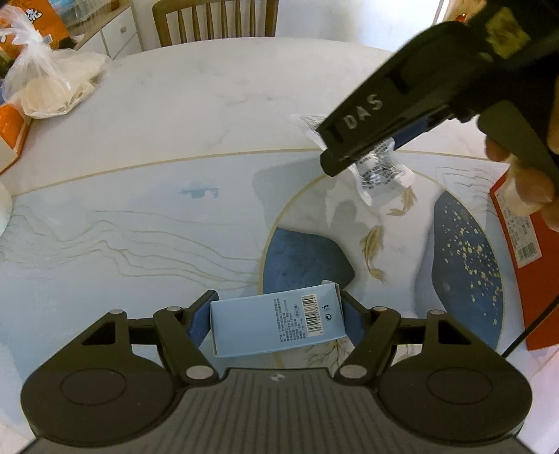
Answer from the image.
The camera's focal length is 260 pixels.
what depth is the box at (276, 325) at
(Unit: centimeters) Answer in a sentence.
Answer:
In camera coordinates, the box at (276, 325) has a depth of 12.6 centimeters.
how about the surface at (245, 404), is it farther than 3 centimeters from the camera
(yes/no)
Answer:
Yes
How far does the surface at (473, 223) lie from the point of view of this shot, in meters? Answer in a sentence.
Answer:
The range from the camera to the surface at (473, 223) is 0.229 meters.
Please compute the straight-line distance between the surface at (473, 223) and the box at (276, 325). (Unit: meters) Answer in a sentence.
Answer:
distance from the surface at (473, 223) to the box at (276, 325) is roughly 0.245 meters
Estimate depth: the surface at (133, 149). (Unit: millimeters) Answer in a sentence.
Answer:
Looking through the camera, the surface at (133, 149) is about 253 millimeters away.
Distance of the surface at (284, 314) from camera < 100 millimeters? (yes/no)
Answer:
No
